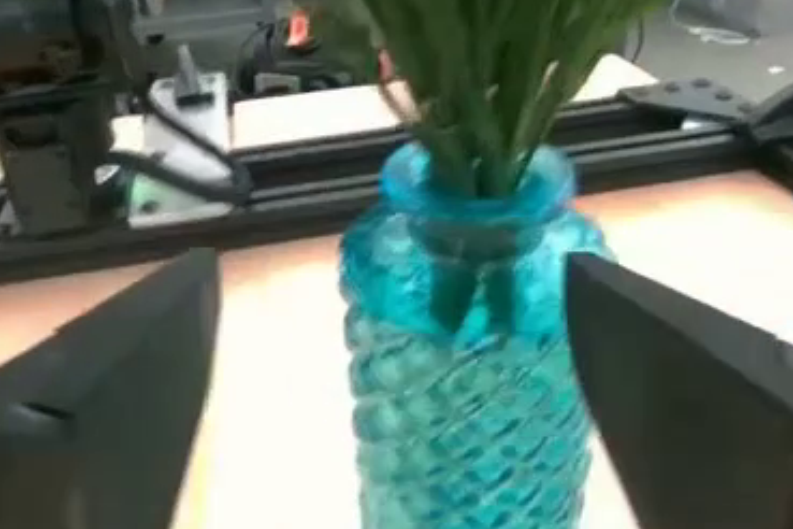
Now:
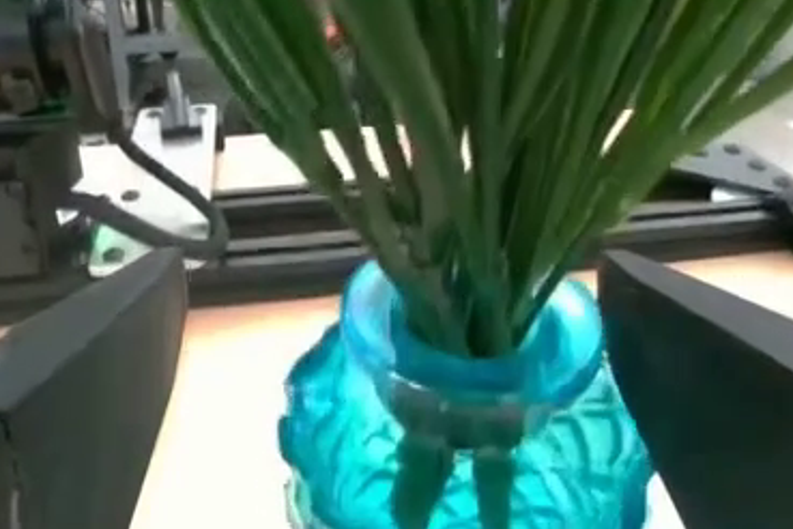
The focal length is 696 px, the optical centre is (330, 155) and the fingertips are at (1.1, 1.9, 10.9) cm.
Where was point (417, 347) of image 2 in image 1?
[440, 199]
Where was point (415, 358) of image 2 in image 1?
[437, 210]
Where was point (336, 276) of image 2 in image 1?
[347, 215]
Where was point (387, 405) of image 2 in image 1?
[419, 241]
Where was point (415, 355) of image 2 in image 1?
[437, 209]
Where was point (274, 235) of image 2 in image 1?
[290, 184]
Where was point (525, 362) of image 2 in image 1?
[519, 197]
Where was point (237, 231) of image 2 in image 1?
[258, 182]
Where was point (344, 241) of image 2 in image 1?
[352, 184]
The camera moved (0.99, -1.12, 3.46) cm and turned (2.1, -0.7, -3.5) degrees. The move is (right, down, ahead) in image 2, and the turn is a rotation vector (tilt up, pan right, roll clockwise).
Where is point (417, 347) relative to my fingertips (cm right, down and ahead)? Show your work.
In image 1: (440, 199)
Lens distortion: small
Without the rotation = (440, 199) rotated by (-2.1, 0.7, 3.5) degrees = (445, 232)
Shift in y = 232 − 347 = -115 px
Pixels from centre = 232 − 155 = 77 px
Depth = (focal length × move down − pixels from centre × move ahead) ÷ shift = (696 × (-1.12) − 77 × 3.46) ÷ (-115) = (-779.52 − 266.42) ÷ (-115) = -1045.94 ÷ (-115) = 9.1 cm
Right of the camera = (x − centre x) × depth ÷ focal length = (417 − 330) × 9.1 ÷ 696 = 1.1 cm
Down from the camera = (y − centre y) × depth ÷ focal length = (347 − 155) × 9.1 ÷ 696 = 2.5 cm
From the fingertips = (right, down, depth) − fingertips = (1.1, 2.5, 9.1) − (1.1, 1.9, 10.9) = (0.0, 0.6, -1.8) cm
Would the fingertips close on that exact spot? yes
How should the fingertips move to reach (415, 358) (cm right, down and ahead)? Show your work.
In image 1: (437, 210)
Lens distortion: small
Without the rotation = (437, 210) rotated by (-2.1, 0.7, 3.5) degrees = (442, 243)
Shift in y = 243 − 358 = -115 px
Pixels from centre = 243 − 155 = 88 px
Depth = (focal length × move down − pixels from centre × move ahead) ÷ shift = (696 × (-1.12) − 88 × 3.46) ÷ (-115) = (-779.52 − 304.48) ÷ (-115) = -1084 ÷ (-115) = 9.4 cm
Right of the camera = (x − centre x) × depth ÷ focal length = (415 − 330) × 9.4 ÷ 696 = 1.1 cm
Down from the camera = (y − centre y) × depth ÷ focal length = (358 − 155) × 9.4 ÷ 696 = 2.7 cm
From the fingertips = (right, down, depth) − fingertips = (1.1, 2.7, 9.4) − (1.1, 1.9, 10.9) = (0.0, 0.8, -1.5) cm
Would the fingertips close on that exact spot? yes
